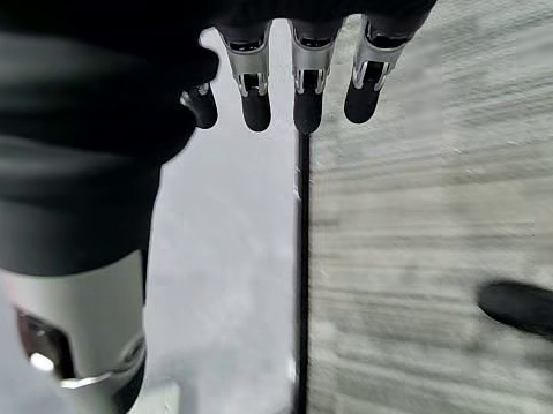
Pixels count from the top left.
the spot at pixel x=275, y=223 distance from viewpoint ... 27 inches
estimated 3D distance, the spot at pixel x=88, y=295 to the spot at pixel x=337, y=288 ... 29 inches
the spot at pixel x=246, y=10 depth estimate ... 3 inches
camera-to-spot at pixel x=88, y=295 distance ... 3 inches
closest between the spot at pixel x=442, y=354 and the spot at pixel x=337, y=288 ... The spot at pixel x=442, y=354
